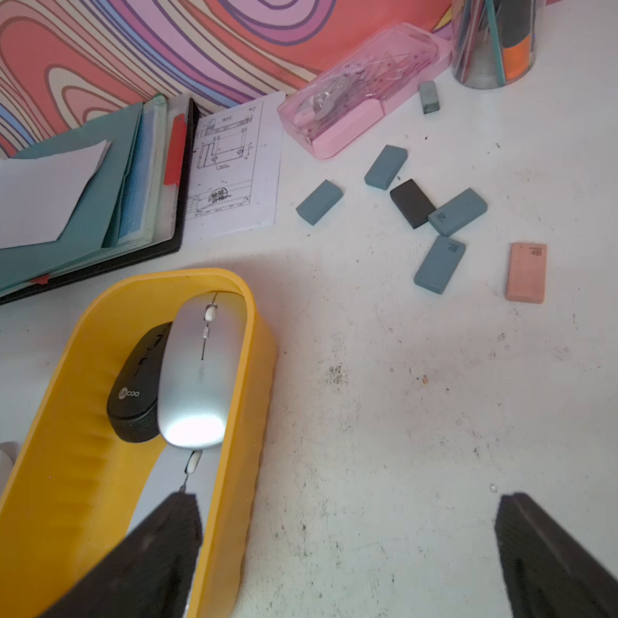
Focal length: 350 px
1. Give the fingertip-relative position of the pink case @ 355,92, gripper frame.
Left 3 mm / up 120 mm / forward 416 mm
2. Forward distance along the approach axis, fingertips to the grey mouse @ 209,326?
168 mm
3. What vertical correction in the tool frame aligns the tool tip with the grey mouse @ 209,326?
Down 38 mm
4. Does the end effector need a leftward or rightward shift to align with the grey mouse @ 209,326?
Left
